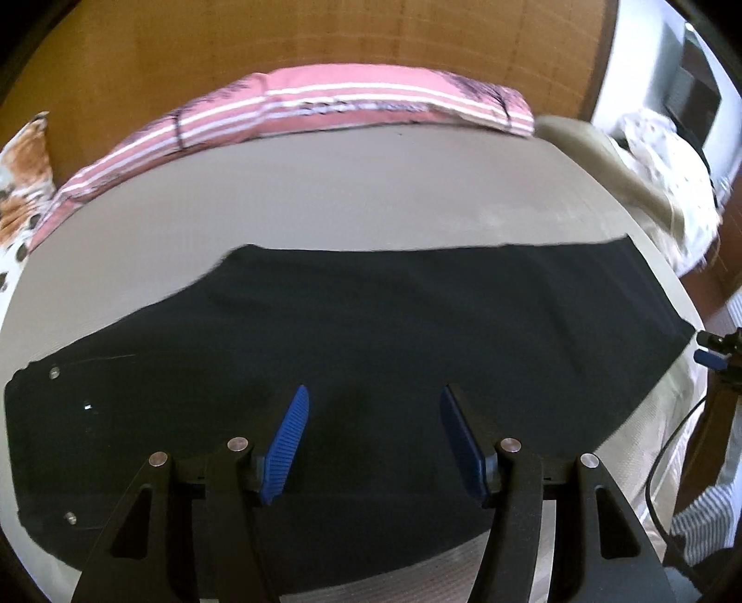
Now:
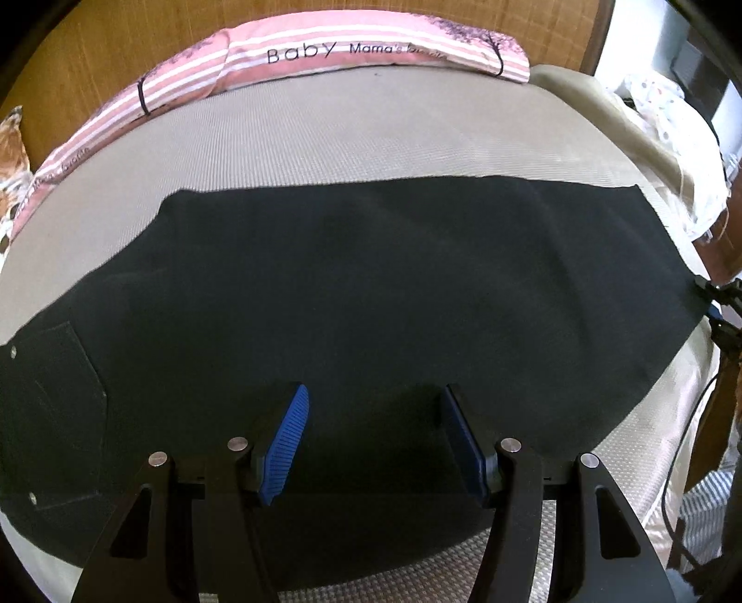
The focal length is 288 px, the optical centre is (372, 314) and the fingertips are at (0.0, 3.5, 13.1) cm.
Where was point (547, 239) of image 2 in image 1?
[549, 297]
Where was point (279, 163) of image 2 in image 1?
[316, 221]
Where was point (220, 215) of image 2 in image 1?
[280, 272]
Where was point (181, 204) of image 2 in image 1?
[247, 258]
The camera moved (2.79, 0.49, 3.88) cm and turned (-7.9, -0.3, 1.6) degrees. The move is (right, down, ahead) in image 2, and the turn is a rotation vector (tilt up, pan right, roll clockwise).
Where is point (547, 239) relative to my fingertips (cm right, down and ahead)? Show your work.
Match in image 1: (549, 297)
Lens distortion: too large to triangulate
Depth by eye: about 17.7 cm
Right of the camera: about 12.8 cm
Down from the camera: about -5.5 cm
From the fingertips = (right, down, depth) - fingertips = (12.8, -5.5, 17.7) - (0.0, 3.5, 13.1) = (12.8, -9.0, 4.6) cm
Is that point where the fingertips would close? no
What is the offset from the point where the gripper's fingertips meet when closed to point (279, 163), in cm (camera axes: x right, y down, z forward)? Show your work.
Match in image 1: (316, 221)
Lens distortion: too large to triangulate
Depth by eye: about 19.9 cm
Right of the camera: about -7.4 cm
Down from the camera: about -12.0 cm
From the fingertips = (right, down, depth) - fingertips = (-7.4, -12.0, 19.9) - (0.0, 3.5, 13.1) = (-7.4, -15.5, 6.8) cm
Is that point where the fingertips would close? no
